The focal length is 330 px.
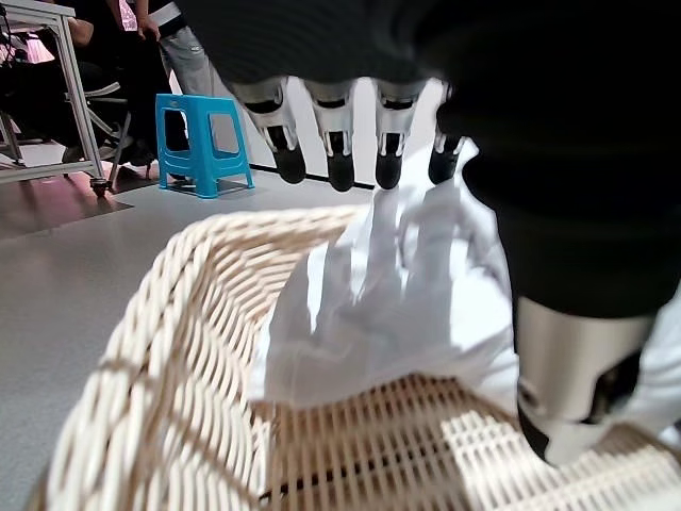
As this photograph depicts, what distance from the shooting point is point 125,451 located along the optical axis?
103 mm

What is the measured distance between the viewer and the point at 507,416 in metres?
0.169

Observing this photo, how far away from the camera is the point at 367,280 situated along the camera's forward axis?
0.169m

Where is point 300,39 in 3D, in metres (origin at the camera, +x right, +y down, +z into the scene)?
(-0.009, -0.047, 0.066)

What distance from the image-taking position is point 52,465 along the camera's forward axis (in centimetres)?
10.1

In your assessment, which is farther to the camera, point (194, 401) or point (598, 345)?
point (194, 401)

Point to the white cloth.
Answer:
[404, 277]

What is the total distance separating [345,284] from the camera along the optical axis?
0.174m

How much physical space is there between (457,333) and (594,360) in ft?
0.315

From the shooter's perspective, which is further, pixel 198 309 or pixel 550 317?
pixel 198 309

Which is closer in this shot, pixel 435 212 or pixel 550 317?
pixel 550 317

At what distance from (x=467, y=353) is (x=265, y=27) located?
5.77 inches

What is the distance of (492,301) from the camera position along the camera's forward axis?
0.158 m

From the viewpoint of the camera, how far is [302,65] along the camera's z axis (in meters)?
0.073

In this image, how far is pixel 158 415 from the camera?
0.122 meters

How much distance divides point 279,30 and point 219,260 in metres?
0.164

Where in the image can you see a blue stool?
(208, 144)

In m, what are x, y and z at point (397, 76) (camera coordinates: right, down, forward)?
(0.011, -0.046, 0.078)

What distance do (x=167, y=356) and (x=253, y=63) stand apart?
11.6 cm
